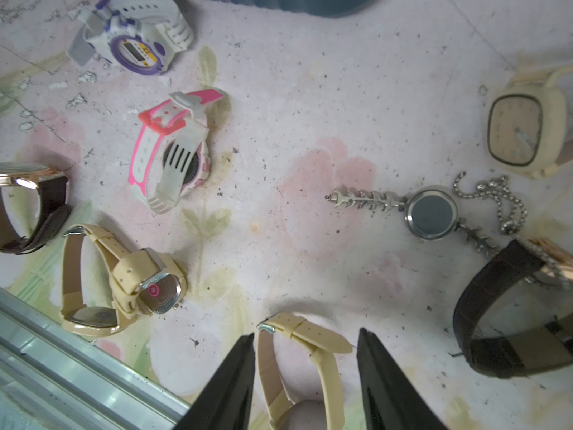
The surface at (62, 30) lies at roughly 8in from the camera.
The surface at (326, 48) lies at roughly 5in from the camera.
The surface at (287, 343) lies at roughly 6in from the camera.
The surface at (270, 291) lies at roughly 6in from the camera.
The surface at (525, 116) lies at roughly 4in from the camera.
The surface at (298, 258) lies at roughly 6in from the camera.
